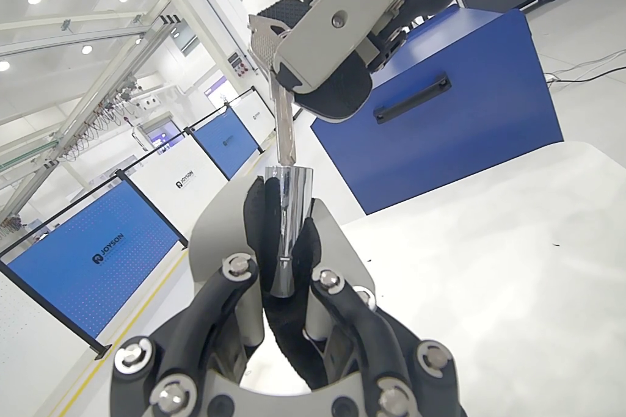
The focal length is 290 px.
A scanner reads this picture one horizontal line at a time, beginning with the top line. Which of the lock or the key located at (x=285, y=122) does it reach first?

The key

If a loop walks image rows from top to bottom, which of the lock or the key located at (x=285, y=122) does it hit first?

The key

